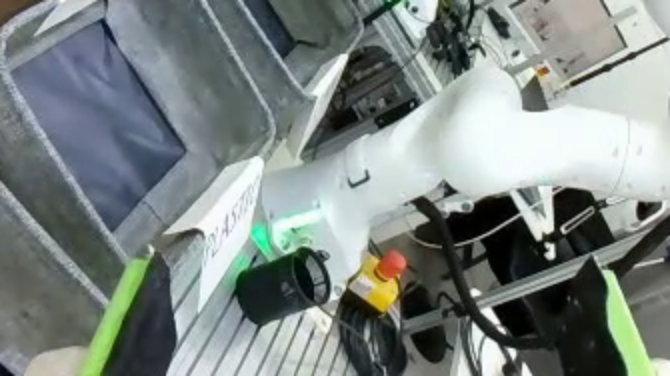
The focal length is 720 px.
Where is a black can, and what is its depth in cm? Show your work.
Pixel: (289, 285)
Opposite edges: (241, 303), (327, 270)
Size in pixels = sqrt((327 - 241)^2 + (303 - 270)^2) = 92 px
True size: about 12.5 cm
Depth = focal length * true size / size in pixels = 720 * 12.5 / 92 = 97.8 cm
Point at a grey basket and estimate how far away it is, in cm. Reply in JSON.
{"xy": [295, 1], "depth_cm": 103.0}
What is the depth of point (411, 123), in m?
0.991
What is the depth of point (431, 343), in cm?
129.0
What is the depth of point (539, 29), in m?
2.701
